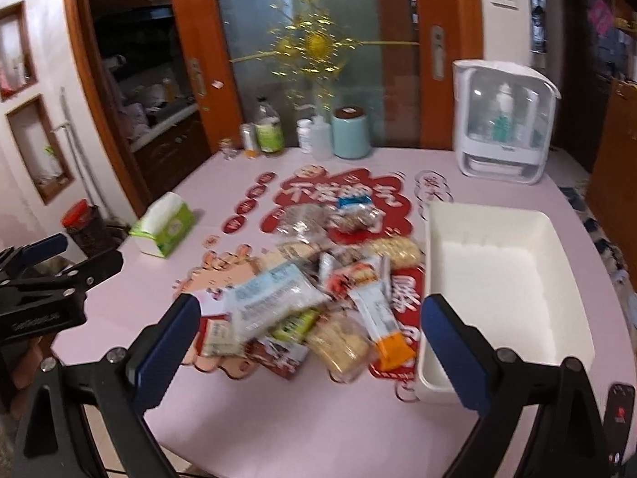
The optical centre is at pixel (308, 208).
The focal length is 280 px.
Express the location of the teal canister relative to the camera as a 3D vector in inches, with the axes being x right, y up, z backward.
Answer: (4.4, 9.2, -29.2)
